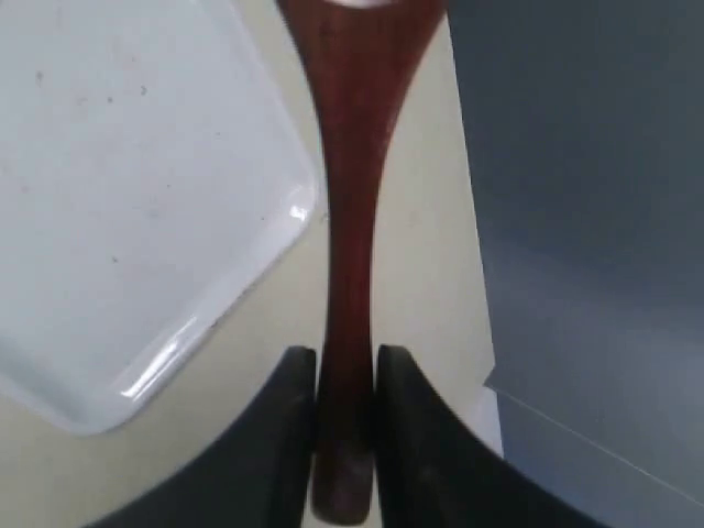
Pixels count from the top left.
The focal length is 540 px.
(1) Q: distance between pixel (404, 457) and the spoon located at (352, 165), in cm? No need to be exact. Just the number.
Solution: 4
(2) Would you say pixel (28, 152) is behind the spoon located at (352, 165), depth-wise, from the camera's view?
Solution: yep
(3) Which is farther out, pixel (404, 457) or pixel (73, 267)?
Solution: pixel (73, 267)
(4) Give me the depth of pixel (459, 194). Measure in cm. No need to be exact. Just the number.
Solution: 51
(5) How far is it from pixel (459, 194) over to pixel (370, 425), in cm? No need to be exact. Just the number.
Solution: 42
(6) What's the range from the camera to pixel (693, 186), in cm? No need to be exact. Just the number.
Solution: 44
